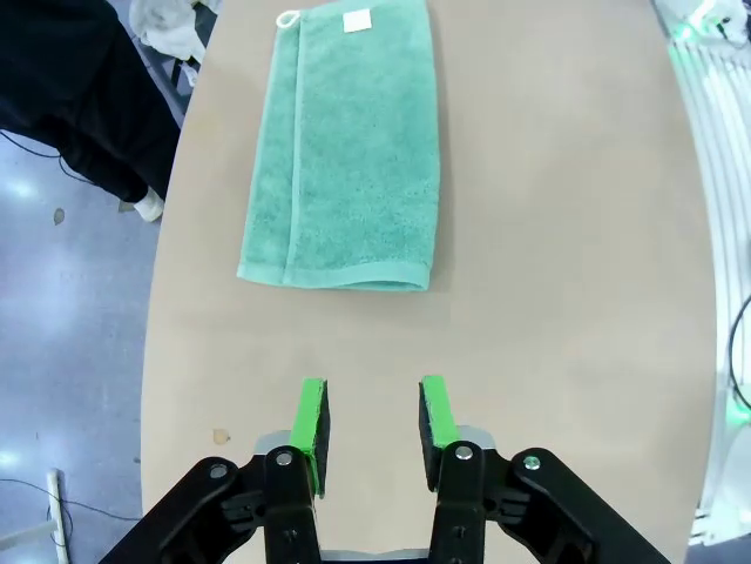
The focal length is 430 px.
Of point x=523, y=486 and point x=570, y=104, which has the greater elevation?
Point x=523, y=486 is higher.
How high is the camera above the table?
It's 0.381 meters up.
